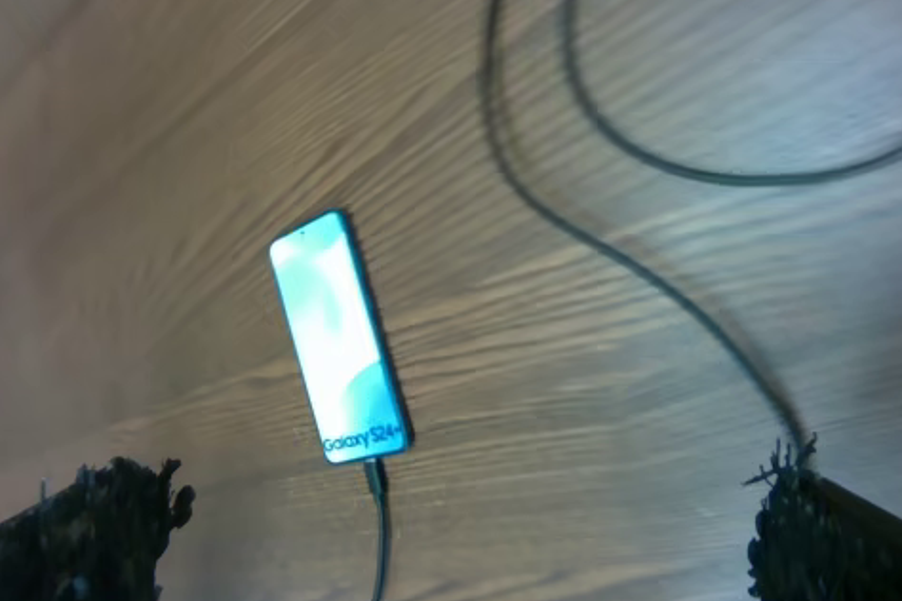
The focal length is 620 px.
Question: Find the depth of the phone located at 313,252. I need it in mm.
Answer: 410 millimeters

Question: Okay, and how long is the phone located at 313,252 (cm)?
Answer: 15.9 centimeters

